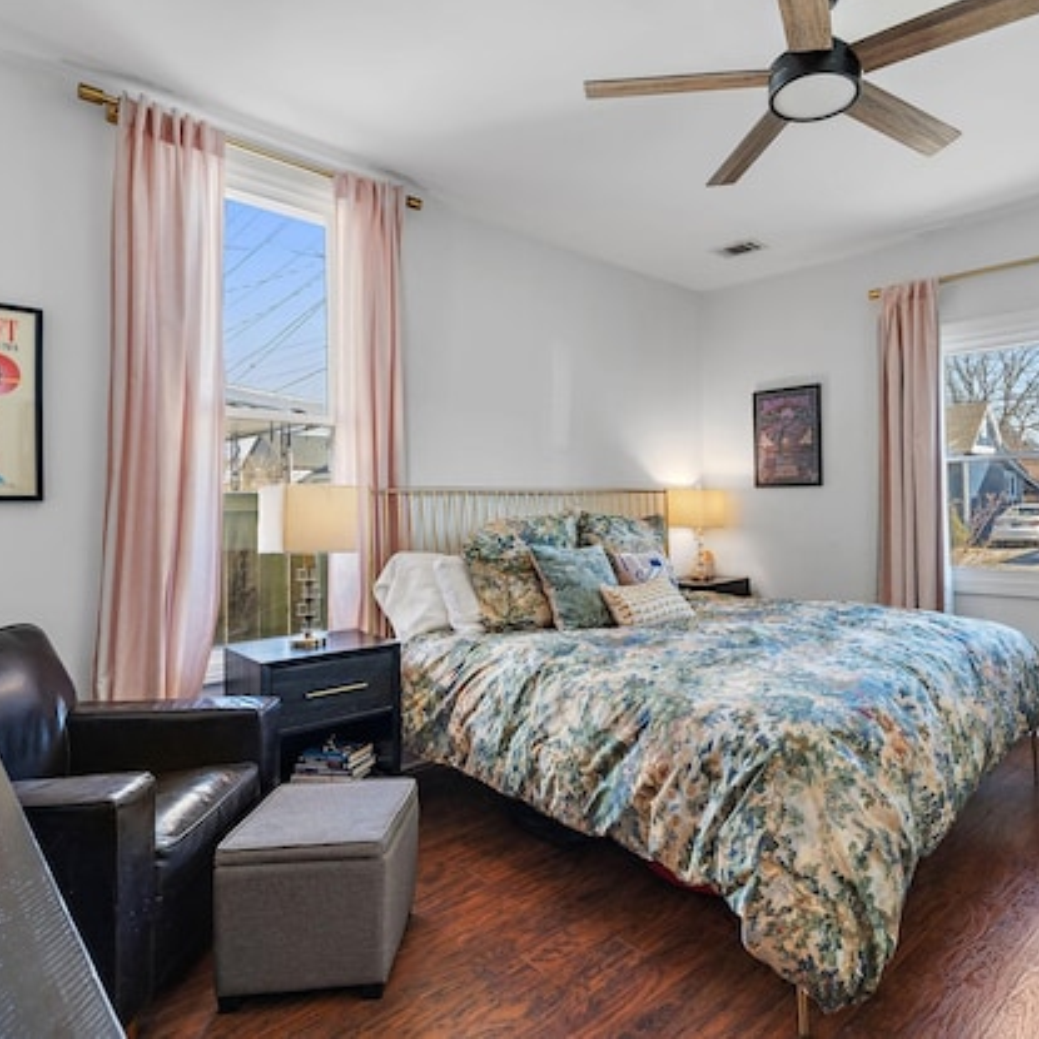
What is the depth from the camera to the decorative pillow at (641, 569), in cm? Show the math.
Edge pixels: (606, 548), (676, 586)
Physical span across the line of sight ≈ 36.2 cm
Apparent span = √((676 − 606)² + (586 − 548)²) = 80 px
Focal length ≈ 770 px
Depth = focal length × physical span / apparent span = 770 × 36.2 / 80 = 348.4 cm
